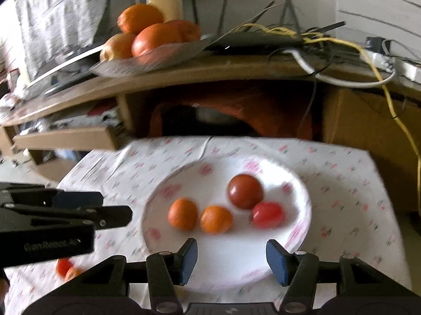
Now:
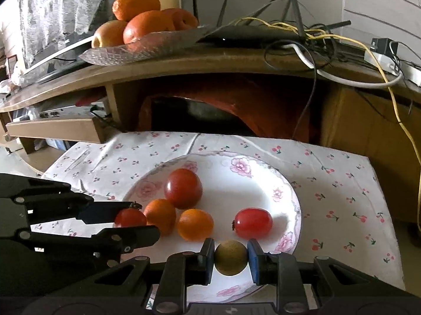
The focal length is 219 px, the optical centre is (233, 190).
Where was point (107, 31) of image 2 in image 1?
[115, 44]
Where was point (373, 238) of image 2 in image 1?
[375, 224]
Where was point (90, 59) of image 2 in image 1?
[102, 72]
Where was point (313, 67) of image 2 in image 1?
[312, 71]
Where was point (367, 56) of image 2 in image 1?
[362, 56]
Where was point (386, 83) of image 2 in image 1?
[380, 81]
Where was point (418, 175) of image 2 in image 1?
[415, 166]
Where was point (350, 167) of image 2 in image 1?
[351, 161]
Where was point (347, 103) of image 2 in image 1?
[346, 103]
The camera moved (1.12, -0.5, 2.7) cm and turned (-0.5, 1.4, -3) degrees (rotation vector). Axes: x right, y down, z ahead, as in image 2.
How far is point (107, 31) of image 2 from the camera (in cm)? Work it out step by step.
In image 1: (115, 44)
Lens distortion: too large to triangulate
Depth by eye: about 24.8 cm
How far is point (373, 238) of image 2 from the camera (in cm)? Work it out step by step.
In image 1: (375, 224)
Lens distortion: too large to triangulate
Depth by eye: about 19.9 cm
